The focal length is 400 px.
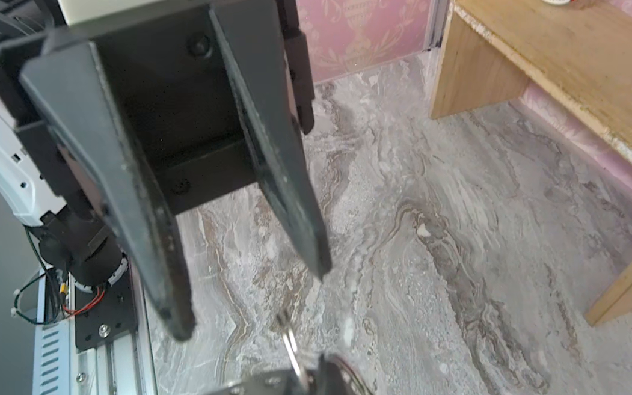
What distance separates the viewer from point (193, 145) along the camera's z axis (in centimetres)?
14.9

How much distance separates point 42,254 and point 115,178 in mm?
462

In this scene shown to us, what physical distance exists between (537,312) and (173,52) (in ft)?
1.775

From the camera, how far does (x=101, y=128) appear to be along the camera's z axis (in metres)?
0.098

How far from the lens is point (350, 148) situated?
70.8cm

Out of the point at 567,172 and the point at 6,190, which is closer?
the point at 6,190

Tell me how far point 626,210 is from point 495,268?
24.0 cm

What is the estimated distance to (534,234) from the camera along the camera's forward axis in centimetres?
59.2

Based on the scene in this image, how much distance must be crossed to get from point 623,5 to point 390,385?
0.585 metres

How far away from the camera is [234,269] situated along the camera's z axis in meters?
0.570

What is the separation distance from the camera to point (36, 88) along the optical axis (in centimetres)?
10.4

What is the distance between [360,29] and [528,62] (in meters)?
0.448

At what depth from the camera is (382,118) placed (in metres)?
0.757

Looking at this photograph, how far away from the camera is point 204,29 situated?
125 millimetres

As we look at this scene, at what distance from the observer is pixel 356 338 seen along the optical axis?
510 mm

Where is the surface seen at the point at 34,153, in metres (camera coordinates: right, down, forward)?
(-0.095, -0.014, 0.135)

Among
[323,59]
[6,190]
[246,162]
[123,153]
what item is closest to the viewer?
[123,153]

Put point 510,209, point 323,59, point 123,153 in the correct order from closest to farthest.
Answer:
1. point 123,153
2. point 510,209
3. point 323,59

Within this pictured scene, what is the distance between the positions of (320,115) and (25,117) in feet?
2.159

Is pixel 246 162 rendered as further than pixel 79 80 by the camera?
Yes

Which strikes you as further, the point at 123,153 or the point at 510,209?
the point at 510,209

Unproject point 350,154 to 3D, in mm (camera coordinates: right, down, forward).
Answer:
(60, -73, 700)

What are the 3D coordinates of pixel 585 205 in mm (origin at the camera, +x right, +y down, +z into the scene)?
(408, 9, 621)
